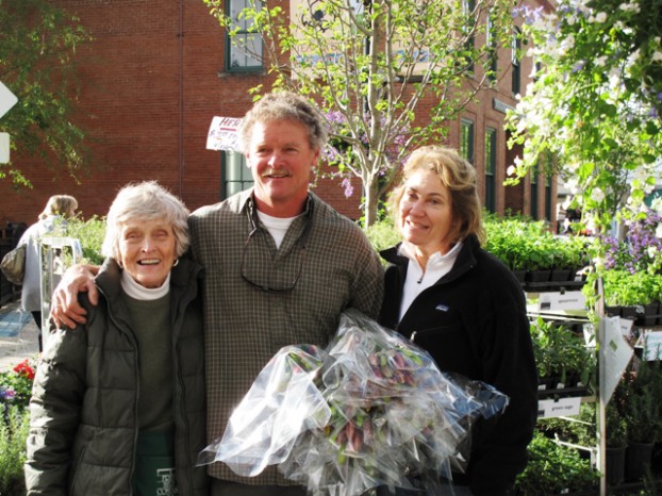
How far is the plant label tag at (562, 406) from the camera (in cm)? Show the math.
Edges: (538, 409), (580, 406)
True size ≈ 29.0 cm
Size in pixels = sqrt((580 - 538)^2 + (409 - 406)^2) = 42 px
Focal length ≈ 720 px
Distance = focal length * true size / size in pixels = 720 * 29.0 / 42 = 497.1 cm
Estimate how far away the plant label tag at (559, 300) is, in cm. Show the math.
Edges: (538, 300), (586, 300)
True size ≈ 33.4 cm
Size in pixels = 586 - 538 = 48 px
Distance = focal length * true size / size in pixels = 720 * 33.4 / 48 = 501.0 cm
